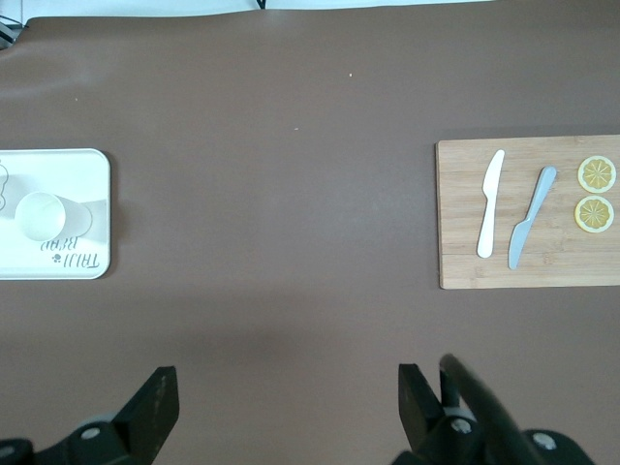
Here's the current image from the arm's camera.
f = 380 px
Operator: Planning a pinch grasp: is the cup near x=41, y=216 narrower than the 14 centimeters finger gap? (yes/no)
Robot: Yes.
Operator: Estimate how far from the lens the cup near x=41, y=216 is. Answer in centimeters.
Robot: Around 57.4 centimeters.
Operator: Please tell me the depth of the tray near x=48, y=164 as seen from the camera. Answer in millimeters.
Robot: Around 636 millimeters.
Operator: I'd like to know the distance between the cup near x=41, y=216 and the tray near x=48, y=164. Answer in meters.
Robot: Around 0.116 meters.
